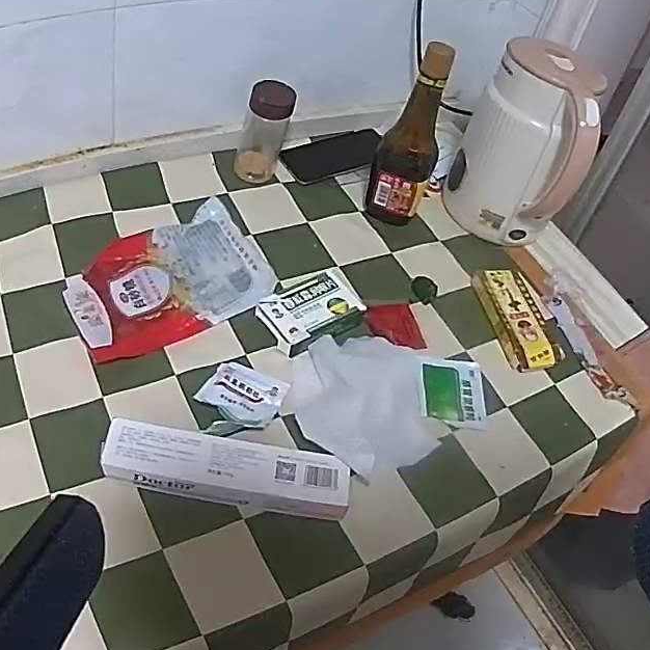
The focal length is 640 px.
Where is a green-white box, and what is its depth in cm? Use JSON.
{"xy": [312, 310], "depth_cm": 65.3}
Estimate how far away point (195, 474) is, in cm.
49.1
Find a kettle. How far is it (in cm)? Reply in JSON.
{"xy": [530, 142], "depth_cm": 69.9}
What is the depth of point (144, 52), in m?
0.648
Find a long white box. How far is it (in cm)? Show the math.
Position in the image: (225, 469)
Edge pixels: (221, 503), (232, 437)
Size in pixels = √((232 − 221)² + (503 − 437)²) = 67 px
Actual size ≈ 5.5 cm
Depth = focal length × actual size ÷ size in pixels = 640 × 5.5 ÷ 67 = 52.5 cm
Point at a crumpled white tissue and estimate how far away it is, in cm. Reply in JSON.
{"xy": [369, 402], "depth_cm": 60.8}
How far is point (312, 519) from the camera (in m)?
0.521
